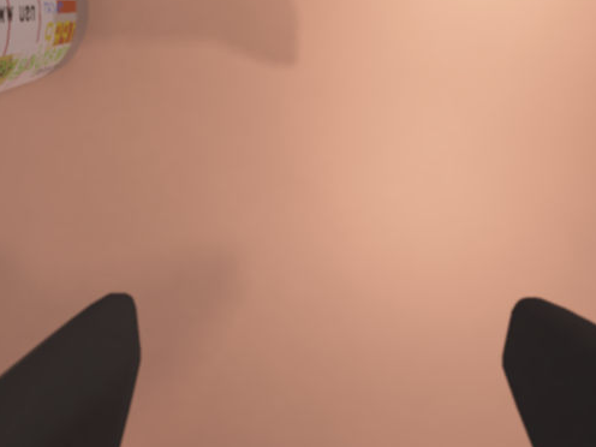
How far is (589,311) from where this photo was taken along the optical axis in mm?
283

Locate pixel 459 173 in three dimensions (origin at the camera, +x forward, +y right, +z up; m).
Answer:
(0.255, 0.071, 0.022)

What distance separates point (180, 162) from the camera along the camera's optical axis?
24.8cm

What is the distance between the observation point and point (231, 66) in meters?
0.234

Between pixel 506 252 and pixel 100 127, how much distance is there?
19.2 cm

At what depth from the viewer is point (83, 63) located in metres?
0.231

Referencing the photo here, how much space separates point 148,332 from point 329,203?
111mm

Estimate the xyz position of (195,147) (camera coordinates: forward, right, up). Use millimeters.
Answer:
(245, -45, 33)

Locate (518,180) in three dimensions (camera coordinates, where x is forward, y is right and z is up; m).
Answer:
(0.257, 0.097, 0.019)

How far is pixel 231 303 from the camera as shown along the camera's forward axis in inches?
10.79

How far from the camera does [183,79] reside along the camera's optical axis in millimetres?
235

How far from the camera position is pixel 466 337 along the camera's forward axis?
0.286 m

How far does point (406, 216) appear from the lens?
0.261 m

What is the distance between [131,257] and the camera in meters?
0.263
